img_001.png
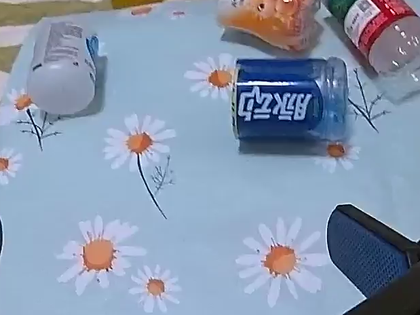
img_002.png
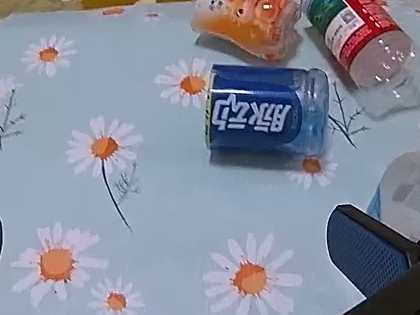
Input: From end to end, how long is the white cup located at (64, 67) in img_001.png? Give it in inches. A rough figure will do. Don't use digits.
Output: Three inches.
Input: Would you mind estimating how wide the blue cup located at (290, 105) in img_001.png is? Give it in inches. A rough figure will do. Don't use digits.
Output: Three inches.
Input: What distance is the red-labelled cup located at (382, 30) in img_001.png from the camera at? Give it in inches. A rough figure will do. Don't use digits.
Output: Fifteen inches.
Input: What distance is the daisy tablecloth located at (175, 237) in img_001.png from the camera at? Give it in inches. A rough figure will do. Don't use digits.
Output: Fourteen inches.
